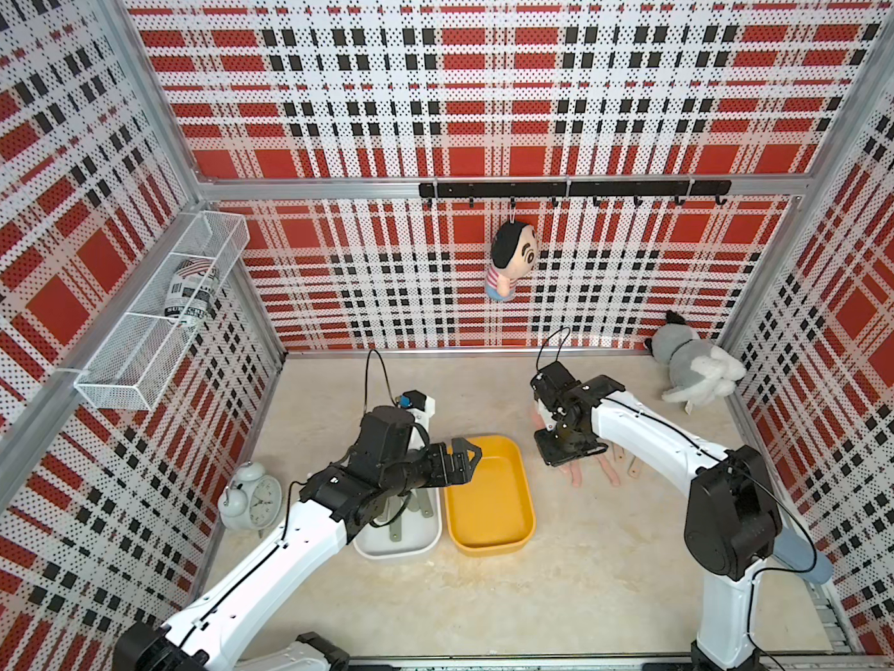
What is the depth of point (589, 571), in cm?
88.0
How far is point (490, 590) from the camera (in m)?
0.855
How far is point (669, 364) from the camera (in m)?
1.133
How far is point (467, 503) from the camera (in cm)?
95.6
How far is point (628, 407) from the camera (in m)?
0.632
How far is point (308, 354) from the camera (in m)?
1.280
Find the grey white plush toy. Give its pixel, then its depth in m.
(701, 372), 1.039 m
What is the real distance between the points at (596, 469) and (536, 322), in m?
0.435
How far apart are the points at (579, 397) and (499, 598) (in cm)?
41.9
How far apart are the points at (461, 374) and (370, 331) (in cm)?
27.6
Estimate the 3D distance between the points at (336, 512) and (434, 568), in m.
0.407
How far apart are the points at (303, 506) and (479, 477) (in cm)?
50.9
